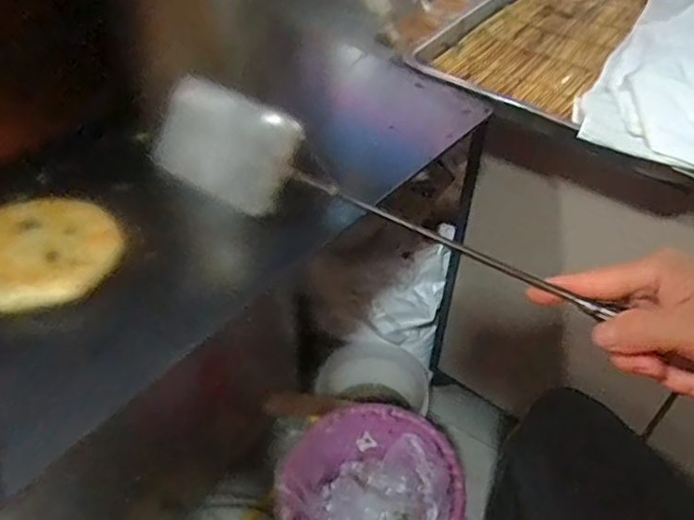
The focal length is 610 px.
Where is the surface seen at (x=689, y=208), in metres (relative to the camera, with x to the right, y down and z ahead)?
(0.389, -0.059, 0.670)

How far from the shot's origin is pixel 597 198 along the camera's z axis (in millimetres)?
789

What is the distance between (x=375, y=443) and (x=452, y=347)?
0.256 meters

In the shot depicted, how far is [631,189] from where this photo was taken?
68.7 cm

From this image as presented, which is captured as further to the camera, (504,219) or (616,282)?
(504,219)

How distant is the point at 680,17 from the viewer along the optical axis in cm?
87.4

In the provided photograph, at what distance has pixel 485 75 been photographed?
757 millimetres

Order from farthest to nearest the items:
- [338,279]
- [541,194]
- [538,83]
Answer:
[338,279], [541,194], [538,83]

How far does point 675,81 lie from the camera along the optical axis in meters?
0.662

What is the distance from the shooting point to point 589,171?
687mm

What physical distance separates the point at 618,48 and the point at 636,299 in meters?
0.581

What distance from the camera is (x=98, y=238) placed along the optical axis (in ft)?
1.458

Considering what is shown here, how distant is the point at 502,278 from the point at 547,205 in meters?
0.200

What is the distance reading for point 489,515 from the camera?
107.4cm

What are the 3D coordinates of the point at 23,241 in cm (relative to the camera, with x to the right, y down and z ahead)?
(-21.9, -1.2, 42.9)

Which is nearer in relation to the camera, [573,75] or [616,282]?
[616,282]

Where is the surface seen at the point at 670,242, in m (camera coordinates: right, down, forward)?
(0.414, -0.022, 0.758)

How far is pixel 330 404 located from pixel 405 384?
0.799ft

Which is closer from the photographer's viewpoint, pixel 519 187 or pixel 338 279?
pixel 519 187

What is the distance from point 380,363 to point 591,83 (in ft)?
2.229

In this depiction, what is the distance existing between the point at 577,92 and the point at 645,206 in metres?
0.163

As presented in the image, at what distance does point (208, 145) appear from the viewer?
18.09 inches

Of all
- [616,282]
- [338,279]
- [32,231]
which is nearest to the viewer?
[616,282]
